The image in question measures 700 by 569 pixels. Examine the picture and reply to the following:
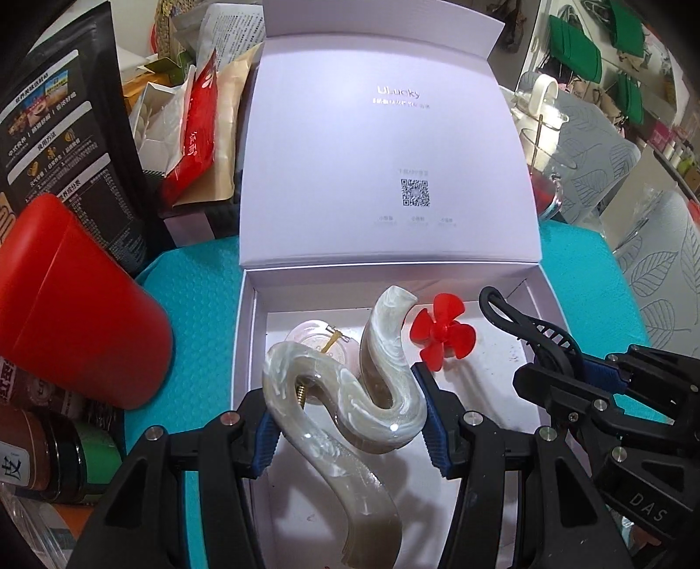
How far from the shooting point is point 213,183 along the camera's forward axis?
0.585 feet

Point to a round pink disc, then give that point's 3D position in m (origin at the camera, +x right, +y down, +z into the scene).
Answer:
[313, 335], at (-0.023, 0.026, 0.178)

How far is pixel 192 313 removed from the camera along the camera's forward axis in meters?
0.195

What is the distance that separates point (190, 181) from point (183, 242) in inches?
3.13

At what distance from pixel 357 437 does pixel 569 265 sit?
0.322 meters

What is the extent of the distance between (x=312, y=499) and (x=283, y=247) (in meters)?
0.160

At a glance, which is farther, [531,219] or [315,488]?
[531,219]

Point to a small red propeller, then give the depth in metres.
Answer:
(442, 332), 0.175 metres

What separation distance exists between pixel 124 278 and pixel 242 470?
0.153 m

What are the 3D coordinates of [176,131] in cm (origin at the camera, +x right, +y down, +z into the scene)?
(-13.9, -13.4, 15.4)

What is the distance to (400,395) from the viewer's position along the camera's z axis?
0.091 meters

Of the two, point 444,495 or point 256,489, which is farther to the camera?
point 444,495

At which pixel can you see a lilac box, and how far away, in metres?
[251,332], 0.158 metres

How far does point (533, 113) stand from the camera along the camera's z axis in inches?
9.96

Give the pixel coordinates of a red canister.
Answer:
[74, 306]

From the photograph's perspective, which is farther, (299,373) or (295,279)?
(295,279)

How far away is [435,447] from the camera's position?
0.075 m

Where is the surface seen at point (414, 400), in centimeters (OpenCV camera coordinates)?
(2.4, 3.7, 8.9)

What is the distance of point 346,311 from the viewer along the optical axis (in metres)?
0.202

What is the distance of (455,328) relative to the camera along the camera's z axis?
0.565 ft

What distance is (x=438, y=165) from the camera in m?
0.162

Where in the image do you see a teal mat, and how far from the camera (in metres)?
(201, 280), 0.207 metres
